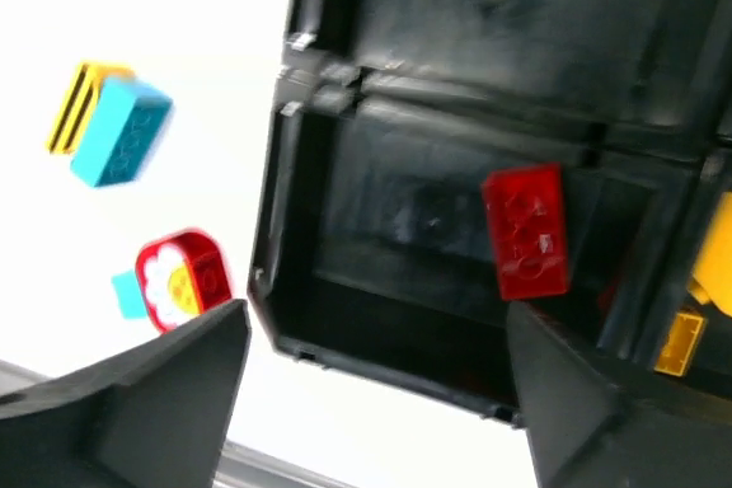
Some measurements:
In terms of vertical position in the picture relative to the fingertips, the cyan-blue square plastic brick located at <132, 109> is further up.
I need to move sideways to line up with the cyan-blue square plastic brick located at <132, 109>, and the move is 0.135 meters left.
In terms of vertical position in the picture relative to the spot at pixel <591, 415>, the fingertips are further up.
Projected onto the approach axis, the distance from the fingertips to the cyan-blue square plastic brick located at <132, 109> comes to 0.143 meters.
